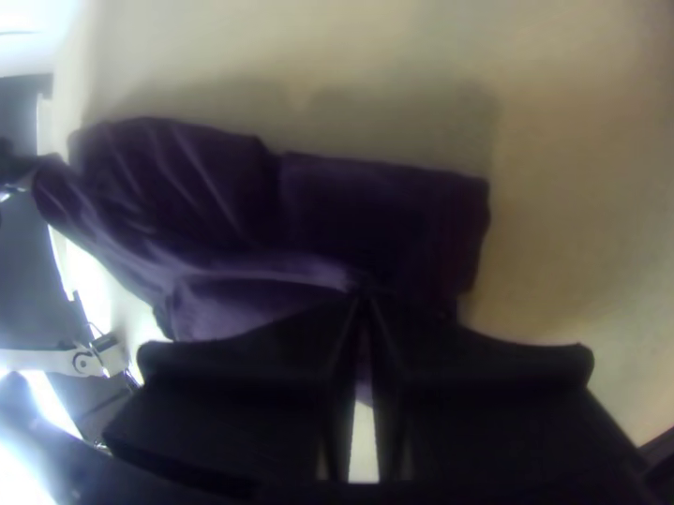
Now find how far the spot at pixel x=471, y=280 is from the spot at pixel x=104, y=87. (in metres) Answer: My estimate is 0.449 m.
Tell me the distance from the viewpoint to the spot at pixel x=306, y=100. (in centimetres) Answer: 16.3 cm or so.
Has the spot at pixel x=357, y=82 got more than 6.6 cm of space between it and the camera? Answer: Yes
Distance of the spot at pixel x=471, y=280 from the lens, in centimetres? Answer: About 15.0 cm from the camera.
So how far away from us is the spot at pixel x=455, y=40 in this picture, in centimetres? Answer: Close to 11.6 cm.
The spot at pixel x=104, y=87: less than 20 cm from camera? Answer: No
